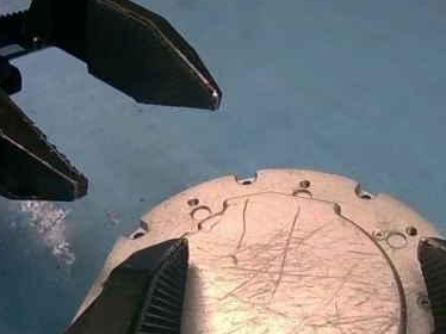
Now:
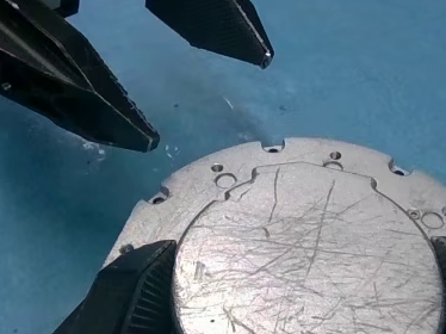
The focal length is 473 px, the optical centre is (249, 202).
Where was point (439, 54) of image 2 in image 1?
[387, 116]
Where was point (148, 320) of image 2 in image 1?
on the gripper
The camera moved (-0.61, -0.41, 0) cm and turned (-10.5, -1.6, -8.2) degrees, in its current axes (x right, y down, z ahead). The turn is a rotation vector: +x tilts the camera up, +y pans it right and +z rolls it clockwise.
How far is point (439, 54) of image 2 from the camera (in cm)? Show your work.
Match in image 1: (387, 116)
Lens distortion: small
With the camera's turn undone = (387, 116) rotated by (10.5, 1.6, 8.2) degrees = (426, 45)
Shift in x = 426 − 439 = -13 px
Pixels from centre = 426 − 249 = 177 px
Depth = (focal length × move right − pixels from centre × move ahead) ÷ shift = (473 × (-0.61) − 177 × 0) ÷ (-13) = (-288.53 − 0) ÷ (-13) = -288.53 ÷ (-13) = 22.2 cm
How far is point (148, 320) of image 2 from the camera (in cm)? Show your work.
Match in image 1: it moves with the camera, so can't triangulate
Depth by eye ≈ 8.2 cm
